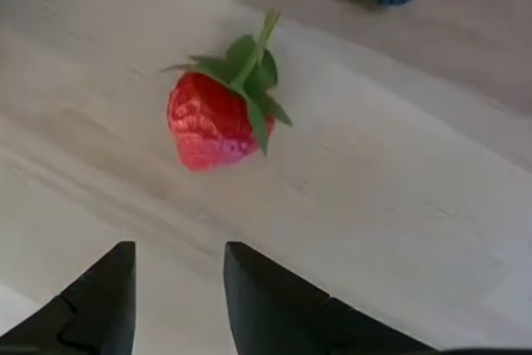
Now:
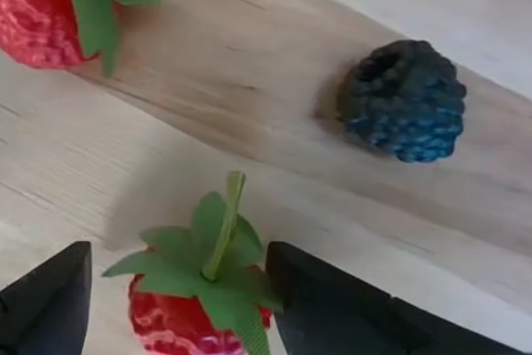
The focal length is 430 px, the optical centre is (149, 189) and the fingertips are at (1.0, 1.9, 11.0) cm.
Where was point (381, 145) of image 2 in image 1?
out of view
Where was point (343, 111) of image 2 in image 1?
out of view
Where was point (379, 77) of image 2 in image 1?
out of view
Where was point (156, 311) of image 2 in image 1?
[193, 102]
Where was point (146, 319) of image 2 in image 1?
[182, 110]
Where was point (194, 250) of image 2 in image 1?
[226, 69]
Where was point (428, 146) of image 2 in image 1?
out of view
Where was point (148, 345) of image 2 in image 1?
[182, 128]
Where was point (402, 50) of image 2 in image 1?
out of view
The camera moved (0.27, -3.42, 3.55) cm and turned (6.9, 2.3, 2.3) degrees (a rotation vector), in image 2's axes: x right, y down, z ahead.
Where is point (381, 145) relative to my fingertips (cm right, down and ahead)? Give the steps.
Same point in image 1: out of view, so can't triangulate
Depth by eye ≈ 9.3 cm
Right of the camera = (x - centre x) · depth / focal length = (381 - 149) · 9.3 / 430 = 5.0 cm
Down from the camera = (y - centre y) · depth / focal length = (145 - 189) · 9.3 / 430 = -1.0 cm
Offset = (right, down, depth) - fingertips = (5.0, -1.0, 9.3) - (1.0, 1.9, 11.0) = (4.0, -2.9, -1.7) cm
Is that point where the fingertips would close? no
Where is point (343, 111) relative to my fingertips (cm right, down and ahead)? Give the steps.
Same point in image 1: out of view, so can't triangulate
Depth by eye ≈ 9.8 cm
Right of the camera = (x - centre x) · depth / focal length = (343 - 149) · 9.8 / 430 = 4.4 cm
Down from the camera = (y - centre y) · depth / focal length = (111 - 189) · 9.8 / 430 = -1.8 cm
Offset = (right, down, depth) - fingertips = (4.4, -1.8, 9.8) - (1.0, 1.9, 11.0) = (3.4, -3.7, -1.2) cm
Is that point where the fingertips would close? no
